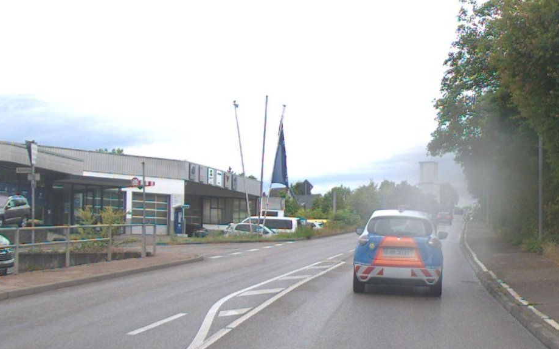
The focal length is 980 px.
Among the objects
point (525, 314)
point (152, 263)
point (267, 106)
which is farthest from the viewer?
point (267, 106)

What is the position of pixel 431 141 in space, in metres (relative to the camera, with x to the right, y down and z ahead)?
(7.55, -1.57, 48.43)

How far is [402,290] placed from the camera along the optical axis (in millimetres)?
18153

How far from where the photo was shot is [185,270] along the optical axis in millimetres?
23733

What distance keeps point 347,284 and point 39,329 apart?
8.78 m

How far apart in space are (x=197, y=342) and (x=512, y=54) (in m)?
13.2

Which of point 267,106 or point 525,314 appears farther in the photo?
point 267,106

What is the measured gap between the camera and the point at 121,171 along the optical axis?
7333 cm

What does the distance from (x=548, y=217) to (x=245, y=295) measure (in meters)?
18.1

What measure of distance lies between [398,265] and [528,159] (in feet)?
81.0

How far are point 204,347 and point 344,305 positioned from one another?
529 centimetres

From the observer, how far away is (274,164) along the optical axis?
2043 inches

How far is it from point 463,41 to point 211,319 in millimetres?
36871

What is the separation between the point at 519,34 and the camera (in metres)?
21.6

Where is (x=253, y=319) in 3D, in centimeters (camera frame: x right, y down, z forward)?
(-36, 193, 1381)

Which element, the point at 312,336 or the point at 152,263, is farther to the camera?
the point at 152,263

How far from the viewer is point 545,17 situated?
2213 cm

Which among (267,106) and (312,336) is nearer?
(312,336)

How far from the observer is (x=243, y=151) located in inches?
2040

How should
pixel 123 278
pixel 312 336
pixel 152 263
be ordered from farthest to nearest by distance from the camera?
pixel 152 263
pixel 123 278
pixel 312 336

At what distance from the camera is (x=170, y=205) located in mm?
76507

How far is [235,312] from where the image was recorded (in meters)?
14.4

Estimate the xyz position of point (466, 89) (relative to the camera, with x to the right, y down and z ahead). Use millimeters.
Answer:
(9813, -4286, 51252)
